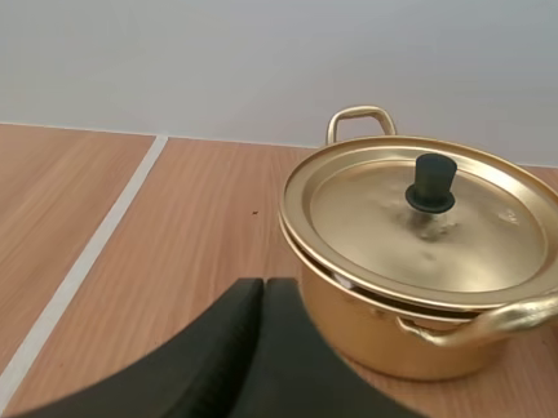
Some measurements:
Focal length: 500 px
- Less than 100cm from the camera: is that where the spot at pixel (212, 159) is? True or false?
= True.
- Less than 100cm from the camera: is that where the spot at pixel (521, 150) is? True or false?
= True.
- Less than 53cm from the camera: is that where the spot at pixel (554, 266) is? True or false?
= True.
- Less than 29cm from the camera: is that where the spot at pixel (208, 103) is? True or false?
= False.
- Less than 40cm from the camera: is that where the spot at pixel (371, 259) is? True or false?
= True.
